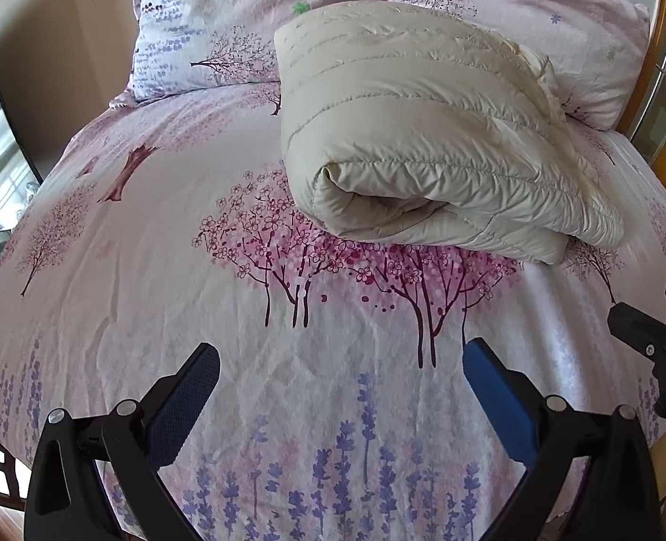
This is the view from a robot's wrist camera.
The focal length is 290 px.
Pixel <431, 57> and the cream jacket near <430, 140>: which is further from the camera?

Pixel <431, 57>.

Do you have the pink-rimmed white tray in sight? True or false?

False.

